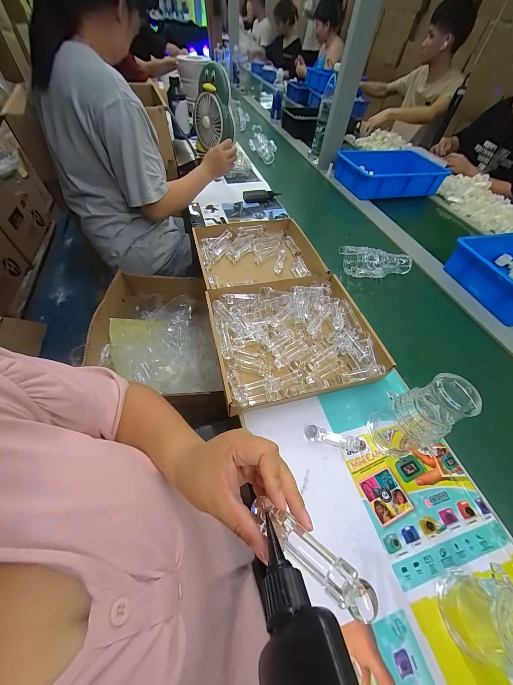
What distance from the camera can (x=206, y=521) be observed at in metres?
0.317

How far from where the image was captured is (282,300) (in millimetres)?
565

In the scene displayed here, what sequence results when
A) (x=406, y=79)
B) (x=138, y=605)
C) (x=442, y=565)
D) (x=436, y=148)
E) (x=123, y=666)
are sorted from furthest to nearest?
(x=406, y=79) > (x=436, y=148) > (x=442, y=565) > (x=138, y=605) > (x=123, y=666)

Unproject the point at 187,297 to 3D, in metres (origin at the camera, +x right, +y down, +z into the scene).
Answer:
(-0.241, -0.156, 0.852)

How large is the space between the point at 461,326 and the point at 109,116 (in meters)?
1.128

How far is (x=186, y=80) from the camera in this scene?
1339mm

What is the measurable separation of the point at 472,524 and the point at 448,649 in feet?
0.485

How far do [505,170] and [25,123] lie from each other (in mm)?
2042

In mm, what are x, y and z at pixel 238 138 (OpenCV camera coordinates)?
(-111, -1240, 1481)

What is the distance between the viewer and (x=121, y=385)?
347mm

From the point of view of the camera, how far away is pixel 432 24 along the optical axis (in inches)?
58.26

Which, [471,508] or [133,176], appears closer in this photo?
[471,508]

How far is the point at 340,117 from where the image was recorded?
106.2cm

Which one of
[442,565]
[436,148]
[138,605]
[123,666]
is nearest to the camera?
[123,666]

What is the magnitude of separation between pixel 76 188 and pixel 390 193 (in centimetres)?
113.6

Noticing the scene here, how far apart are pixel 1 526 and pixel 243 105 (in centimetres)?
224.7

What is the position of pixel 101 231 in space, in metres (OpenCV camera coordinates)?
(-0.480, -0.345, 0.755)

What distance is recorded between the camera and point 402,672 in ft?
0.899

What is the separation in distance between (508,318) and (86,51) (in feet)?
4.018

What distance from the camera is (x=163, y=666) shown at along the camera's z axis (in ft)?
0.618

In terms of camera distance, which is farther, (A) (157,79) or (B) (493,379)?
(A) (157,79)

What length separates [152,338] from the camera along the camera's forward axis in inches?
30.93

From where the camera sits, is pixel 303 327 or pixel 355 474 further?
pixel 303 327
